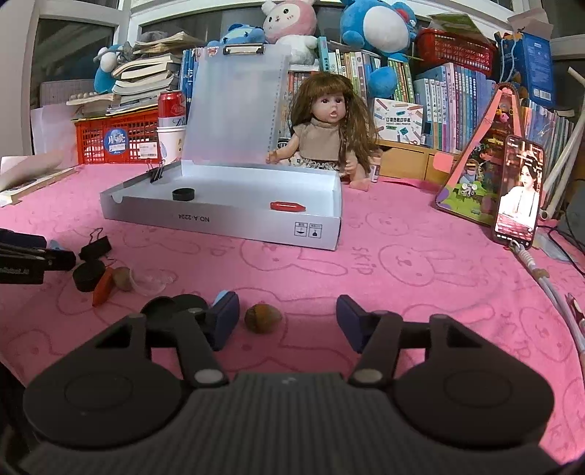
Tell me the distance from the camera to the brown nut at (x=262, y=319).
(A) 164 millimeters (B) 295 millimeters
A
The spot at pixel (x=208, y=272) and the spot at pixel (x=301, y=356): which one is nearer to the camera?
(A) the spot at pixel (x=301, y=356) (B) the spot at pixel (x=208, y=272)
A
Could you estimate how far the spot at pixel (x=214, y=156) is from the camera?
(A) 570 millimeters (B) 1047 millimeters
A
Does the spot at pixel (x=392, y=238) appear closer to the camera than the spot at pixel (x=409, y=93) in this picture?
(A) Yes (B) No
A
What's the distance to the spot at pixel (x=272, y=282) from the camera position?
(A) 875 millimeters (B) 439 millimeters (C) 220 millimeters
C
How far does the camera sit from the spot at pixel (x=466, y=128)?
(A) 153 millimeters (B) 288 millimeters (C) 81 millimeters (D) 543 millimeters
D
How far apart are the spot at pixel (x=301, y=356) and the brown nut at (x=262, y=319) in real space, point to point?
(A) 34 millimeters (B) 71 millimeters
A
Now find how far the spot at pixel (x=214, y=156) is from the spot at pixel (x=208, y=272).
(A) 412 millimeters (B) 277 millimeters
A
